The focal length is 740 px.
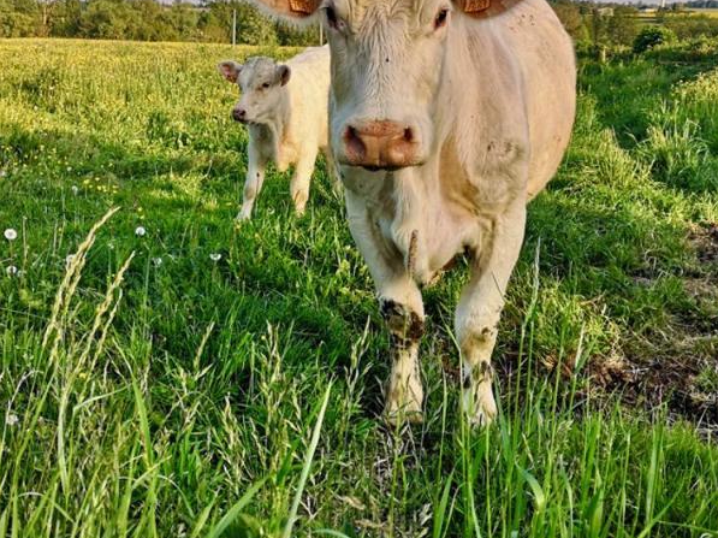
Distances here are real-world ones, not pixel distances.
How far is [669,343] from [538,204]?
267 cm

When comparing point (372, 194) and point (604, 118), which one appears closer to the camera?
point (372, 194)

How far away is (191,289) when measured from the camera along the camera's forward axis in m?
4.51

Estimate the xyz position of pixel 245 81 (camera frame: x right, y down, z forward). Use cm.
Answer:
(-120, -199, 763)

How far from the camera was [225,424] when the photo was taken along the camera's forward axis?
261 cm

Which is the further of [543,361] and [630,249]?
[630,249]

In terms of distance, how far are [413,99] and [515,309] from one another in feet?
6.80

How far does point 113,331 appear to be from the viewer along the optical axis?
3.69 meters

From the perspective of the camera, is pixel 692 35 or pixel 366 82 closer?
pixel 366 82

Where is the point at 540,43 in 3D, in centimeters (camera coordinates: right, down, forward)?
(124, -155, 501)

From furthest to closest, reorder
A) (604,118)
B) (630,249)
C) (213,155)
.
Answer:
(604,118)
(213,155)
(630,249)

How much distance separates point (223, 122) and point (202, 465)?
9.62 metres

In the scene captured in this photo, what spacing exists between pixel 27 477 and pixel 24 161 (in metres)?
6.82

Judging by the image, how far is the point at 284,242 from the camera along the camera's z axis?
5.64 meters

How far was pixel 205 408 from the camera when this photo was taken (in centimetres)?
319

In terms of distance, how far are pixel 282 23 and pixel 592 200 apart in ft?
12.9

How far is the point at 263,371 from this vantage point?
295cm

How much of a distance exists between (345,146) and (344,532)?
1366 millimetres

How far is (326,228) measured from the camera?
603cm

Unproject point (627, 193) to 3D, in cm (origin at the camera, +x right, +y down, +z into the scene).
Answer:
(246, -72, 688)

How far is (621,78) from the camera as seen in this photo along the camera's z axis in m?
15.3

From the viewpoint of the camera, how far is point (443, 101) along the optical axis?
130 inches

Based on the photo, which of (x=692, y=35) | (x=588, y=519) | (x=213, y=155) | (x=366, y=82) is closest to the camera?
(x=588, y=519)
